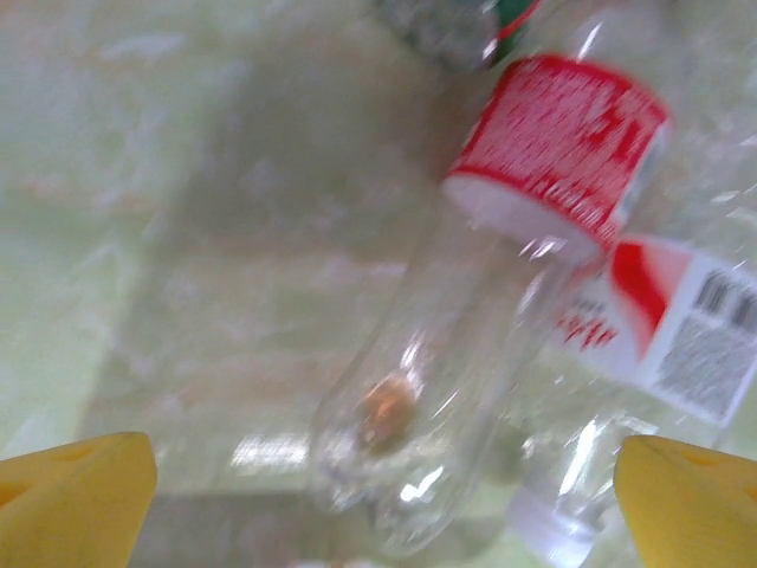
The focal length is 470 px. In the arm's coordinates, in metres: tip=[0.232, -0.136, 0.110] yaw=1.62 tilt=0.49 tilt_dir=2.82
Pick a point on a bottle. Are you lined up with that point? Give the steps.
Bottle: pixel (651, 354)
Going straight down, the gripper lands at: (339, 342)
Offset right in the picture ≈ 0.094 m
Offset up in the picture ≈ 0.005 m, ignoring height (the point only appears below the landing spot because of the viewpoint)
Picture right, in the arm's axes = (cos(yaw), sin(yaw)) = (cos(1.62), sin(1.62)) = (-0.049, 0.999)
Picture up, in the arm's axes = (-sin(yaw), cos(yaw)) = (-0.999, -0.049)
Move = offset right × picture right + offset up × picture up = 0.094 × (-0.049, 0.999) + 0.005 × (-0.999, -0.049) = (-0.010, 0.094) m
Target = tip + move = (0.232, -0.136) + (-0.010, 0.094) = (0.222, -0.042) m
Distance to move = √((-0.010)² + 0.094²) = 0.095 m
Lined up (within 0.02 m)? 0.095 ≥ 0.02, so no
